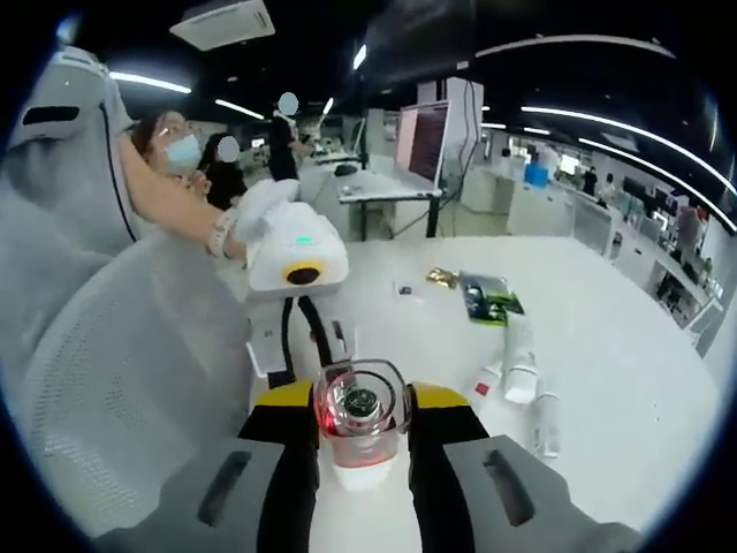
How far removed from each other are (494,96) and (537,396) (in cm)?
562.6

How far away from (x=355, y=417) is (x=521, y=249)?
739 millimetres

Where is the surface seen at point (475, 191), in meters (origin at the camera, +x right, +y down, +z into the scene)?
(1.649, -1.289, 3.244)

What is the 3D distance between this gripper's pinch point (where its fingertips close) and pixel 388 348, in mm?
202

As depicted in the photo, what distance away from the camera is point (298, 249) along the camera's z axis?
143mm

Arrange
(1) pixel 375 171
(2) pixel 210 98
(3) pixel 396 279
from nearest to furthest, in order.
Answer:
(3) pixel 396 279, (1) pixel 375 171, (2) pixel 210 98

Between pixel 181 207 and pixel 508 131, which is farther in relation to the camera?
pixel 508 131

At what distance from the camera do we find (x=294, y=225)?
149 mm

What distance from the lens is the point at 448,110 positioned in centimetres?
45.8

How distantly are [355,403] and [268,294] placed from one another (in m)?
0.112

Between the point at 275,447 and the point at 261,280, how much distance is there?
121mm

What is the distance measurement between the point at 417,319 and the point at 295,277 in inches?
10.37

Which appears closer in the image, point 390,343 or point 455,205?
point 390,343

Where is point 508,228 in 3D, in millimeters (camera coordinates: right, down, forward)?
(1790, -614, 2636)

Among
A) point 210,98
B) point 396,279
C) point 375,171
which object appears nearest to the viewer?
point 396,279

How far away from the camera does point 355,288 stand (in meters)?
0.446

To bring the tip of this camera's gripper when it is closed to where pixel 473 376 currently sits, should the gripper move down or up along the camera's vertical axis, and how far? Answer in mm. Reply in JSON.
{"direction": "down", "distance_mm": 73}

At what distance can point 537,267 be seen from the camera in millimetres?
536

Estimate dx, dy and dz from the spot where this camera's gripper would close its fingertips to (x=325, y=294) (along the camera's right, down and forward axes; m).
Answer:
(-0.044, -0.042, 0.072)

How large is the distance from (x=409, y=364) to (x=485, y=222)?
10.807 feet

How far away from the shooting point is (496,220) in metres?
3.180

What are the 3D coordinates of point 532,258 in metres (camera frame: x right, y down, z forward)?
(0.483, -0.055, 0.584)

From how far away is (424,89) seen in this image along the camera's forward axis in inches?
138.63

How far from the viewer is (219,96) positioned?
9.623 ft

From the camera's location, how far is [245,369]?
10.99 inches

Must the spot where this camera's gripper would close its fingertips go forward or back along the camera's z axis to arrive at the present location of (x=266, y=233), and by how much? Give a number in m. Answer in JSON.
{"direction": "forward", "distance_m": 0.019}

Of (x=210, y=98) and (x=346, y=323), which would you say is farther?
(x=210, y=98)
